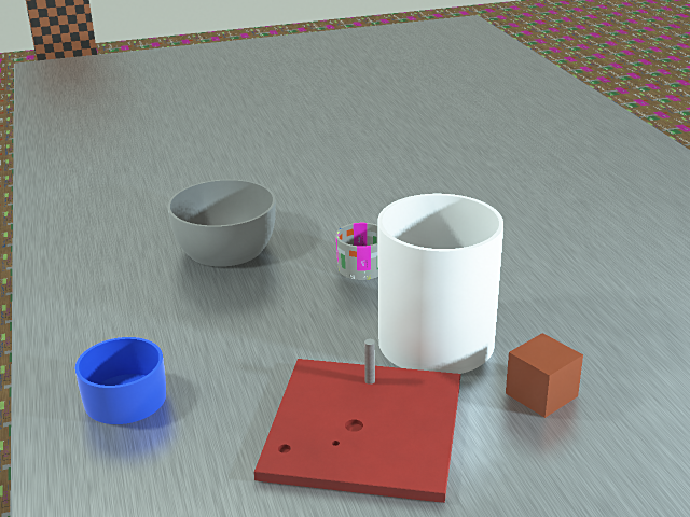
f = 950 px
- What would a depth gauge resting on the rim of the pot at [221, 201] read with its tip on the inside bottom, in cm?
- 5 centimetres
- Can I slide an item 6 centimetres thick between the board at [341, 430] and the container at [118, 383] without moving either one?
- Yes
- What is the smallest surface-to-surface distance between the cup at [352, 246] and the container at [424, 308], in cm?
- 8 centimetres
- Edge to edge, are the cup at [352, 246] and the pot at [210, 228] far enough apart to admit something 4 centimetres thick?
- Yes
